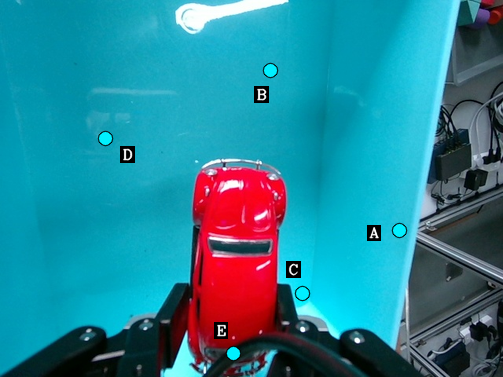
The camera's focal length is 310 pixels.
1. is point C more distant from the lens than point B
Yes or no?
Yes.
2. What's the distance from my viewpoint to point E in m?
~0.120 m.
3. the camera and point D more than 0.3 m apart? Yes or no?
No.
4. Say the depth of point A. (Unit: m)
~0.206 m.
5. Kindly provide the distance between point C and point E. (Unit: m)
~0.191 m.
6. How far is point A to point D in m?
~0.206 m.
